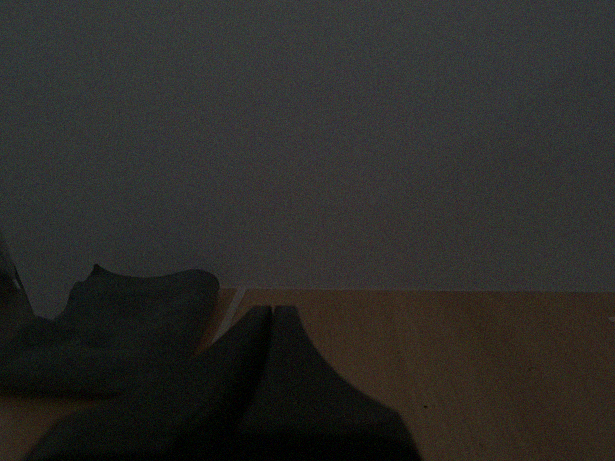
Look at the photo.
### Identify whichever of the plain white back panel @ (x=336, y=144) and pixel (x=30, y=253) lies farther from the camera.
Pixel (x=30, y=253).

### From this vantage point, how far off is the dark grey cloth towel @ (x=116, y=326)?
40.0 cm.

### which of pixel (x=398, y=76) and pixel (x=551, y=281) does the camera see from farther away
Pixel (x=551, y=281).

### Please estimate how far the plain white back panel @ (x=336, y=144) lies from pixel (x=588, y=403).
34.5 cm.

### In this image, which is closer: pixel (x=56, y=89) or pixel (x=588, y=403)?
Pixel (x=588, y=403).

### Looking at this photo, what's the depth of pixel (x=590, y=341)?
38.6 cm.

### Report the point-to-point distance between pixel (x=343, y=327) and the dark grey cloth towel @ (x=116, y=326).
24.8 cm.

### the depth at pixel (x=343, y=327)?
42.6 cm.

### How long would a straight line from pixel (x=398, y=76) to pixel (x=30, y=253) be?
55.0 cm.

